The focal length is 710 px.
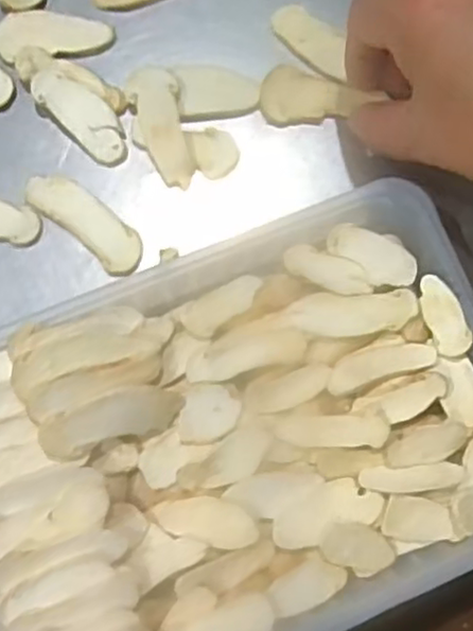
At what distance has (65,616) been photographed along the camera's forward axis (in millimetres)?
259

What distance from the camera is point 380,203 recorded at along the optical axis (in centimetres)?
30.2

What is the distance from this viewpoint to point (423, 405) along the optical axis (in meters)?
0.288

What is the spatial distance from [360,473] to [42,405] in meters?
0.128

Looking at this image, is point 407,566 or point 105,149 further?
point 105,149

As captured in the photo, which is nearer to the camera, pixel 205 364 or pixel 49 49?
pixel 205 364

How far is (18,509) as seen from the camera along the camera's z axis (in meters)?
0.268

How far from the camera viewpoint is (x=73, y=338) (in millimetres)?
282

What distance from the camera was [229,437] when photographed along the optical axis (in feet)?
0.935

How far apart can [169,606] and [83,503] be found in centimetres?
5.3

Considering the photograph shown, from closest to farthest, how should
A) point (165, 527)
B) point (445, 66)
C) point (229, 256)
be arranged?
point (445, 66) < point (165, 527) < point (229, 256)

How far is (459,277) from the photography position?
0.970ft

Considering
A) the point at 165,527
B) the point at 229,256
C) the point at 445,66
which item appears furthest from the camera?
the point at 229,256

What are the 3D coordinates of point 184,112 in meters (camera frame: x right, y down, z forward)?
(-0.023, -0.091, 0.328)

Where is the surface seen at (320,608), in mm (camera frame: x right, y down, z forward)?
(33, 117, 273)

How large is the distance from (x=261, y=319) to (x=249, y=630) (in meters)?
0.126

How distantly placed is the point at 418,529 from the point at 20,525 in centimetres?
15.6

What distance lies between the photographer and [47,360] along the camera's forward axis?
0.277 metres

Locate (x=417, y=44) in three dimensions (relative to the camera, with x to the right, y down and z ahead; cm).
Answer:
(6.3, -9.4, 25.1)

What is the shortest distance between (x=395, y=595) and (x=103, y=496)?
125 mm

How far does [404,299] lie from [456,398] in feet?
0.153

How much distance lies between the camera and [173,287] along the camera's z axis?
303 millimetres

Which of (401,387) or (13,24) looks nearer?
(401,387)
